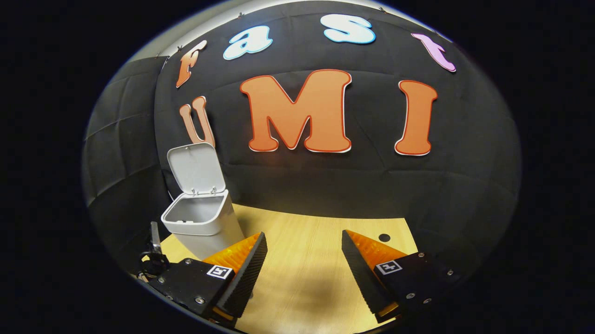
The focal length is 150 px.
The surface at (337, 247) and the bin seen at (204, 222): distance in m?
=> 0.493 meters
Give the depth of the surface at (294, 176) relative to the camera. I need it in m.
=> 0.574 meters
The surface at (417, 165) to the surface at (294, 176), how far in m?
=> 0.488 meters
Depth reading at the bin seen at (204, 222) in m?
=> 0.298 meters
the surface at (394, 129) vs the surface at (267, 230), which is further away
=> The surface at (267, 230)
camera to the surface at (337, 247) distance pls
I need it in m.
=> 0.520 meters
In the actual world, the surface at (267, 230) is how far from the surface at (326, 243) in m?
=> 0.277 meters
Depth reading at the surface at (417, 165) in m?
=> 0.430 meters
